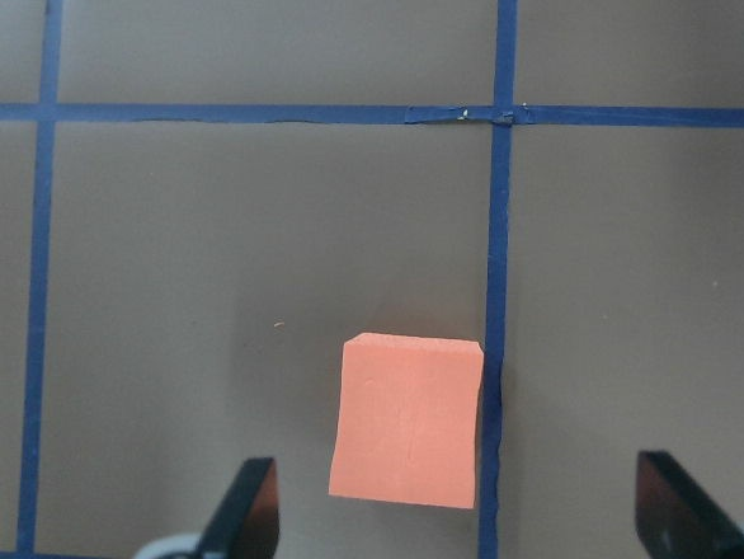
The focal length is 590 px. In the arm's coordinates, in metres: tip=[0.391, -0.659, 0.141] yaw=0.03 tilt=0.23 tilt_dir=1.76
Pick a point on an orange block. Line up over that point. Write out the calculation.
Orange block: at (410, 388)
Spot straight below the gripper: (448, 422)
Offset right in the image ~ -0.016 m
Offset up in the image ~ 0.014 m
Image right, in the arm's axes = (cos(yaw), sin(yaw)) = (cos(0.03), sin(0.03)) = (1.000, 0.030)
Image up, in the arm's axes = (-sin(yaw), cos(yaw)) = (-0.030, 1.000)
Move = offset right * image right + offset up * image up = -0.016 * (1.000, 0.030) + 0.014 * (-0.030, 1.000) = (-0.016, 0.014) m
Goal = tip + move = (0.391, -0.659) + (-0.016, 0.014) = (0.375, -0.645) m
Length of the move = sqrt((-0.016)**2 + 0.014**2) = 0.021 m
Lined up before moving (within 0.02 m)? 0.021 >= 0.02, so no
